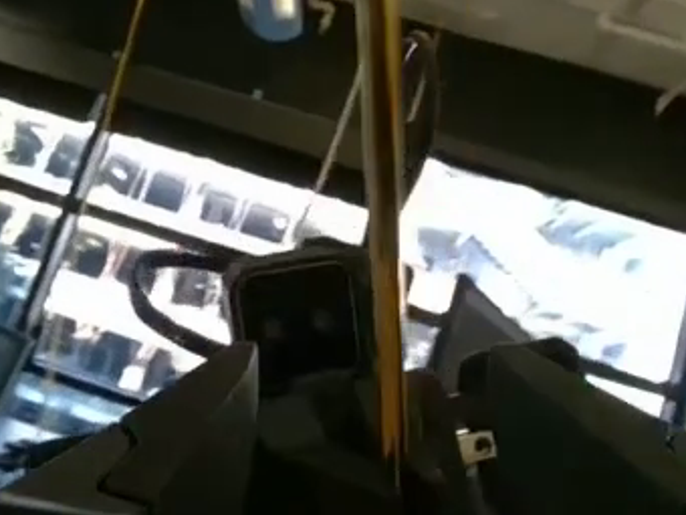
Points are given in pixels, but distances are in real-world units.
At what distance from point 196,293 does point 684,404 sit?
2.43m

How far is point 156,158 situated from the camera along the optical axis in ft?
10.81

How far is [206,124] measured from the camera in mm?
3251

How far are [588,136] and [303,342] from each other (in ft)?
11.07

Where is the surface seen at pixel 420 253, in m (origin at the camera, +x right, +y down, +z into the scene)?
(0.388, -0.021, 3.342)

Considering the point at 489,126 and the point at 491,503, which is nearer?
the point at 491,503

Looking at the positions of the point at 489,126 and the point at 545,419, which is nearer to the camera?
the point at 545,419

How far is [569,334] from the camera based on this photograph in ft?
10.87

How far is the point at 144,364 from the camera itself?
10.558 ft

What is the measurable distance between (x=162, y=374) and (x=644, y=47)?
279.2 centimetres

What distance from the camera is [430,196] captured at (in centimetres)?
336.0

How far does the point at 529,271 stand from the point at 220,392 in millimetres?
3393

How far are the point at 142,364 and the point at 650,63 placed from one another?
288.6 cm

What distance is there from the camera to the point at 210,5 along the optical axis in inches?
128.40

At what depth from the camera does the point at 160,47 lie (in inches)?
126.55

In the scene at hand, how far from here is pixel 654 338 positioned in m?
3.31

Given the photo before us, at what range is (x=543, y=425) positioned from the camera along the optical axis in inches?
3.38

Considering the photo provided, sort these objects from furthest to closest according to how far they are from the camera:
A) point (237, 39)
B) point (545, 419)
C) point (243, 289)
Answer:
point (237, 39) > point (243, 289) > point (545, 419)

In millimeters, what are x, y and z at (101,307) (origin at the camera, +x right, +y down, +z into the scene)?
(-1217, 254, 3230)

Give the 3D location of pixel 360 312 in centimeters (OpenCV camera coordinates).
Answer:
(0.6, 2.0, 24.6)

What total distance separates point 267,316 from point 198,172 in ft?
10.44

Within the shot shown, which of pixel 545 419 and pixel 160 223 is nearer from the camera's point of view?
pixel 545 419

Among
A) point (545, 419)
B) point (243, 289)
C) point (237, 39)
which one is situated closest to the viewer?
point (545, 419)
